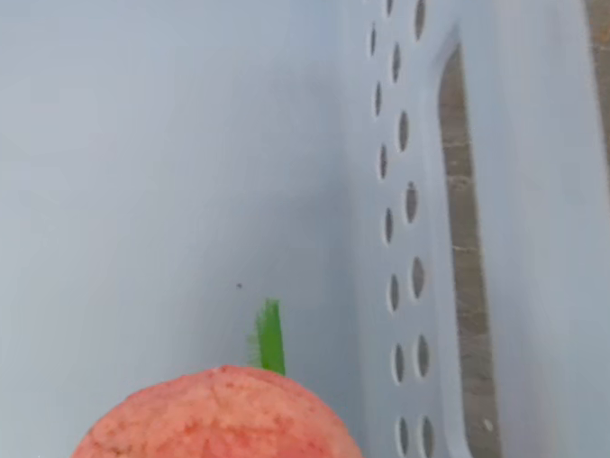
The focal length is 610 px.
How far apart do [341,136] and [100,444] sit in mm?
112

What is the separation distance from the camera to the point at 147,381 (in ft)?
0.491

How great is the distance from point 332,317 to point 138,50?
88mm

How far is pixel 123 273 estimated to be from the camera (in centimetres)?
15.6

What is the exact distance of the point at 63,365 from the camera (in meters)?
0.149

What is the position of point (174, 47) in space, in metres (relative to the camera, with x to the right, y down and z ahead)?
(-0.038, -0.047, 0.173)

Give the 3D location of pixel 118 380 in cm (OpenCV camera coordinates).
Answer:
(-4.9, 3.7, 14.9)

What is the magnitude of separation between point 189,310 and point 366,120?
65mm

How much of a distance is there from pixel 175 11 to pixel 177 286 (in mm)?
74

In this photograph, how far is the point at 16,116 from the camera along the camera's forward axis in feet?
0.538

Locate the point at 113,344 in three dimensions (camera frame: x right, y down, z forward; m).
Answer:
(-0.051, 0.028, 0.151)

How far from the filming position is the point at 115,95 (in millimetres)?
168

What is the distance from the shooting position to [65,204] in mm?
159

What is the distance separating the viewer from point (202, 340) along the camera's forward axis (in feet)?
0.505

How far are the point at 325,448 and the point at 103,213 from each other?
0.336 feet

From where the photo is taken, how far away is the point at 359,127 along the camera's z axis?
0.169m

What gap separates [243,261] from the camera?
6.31 inches
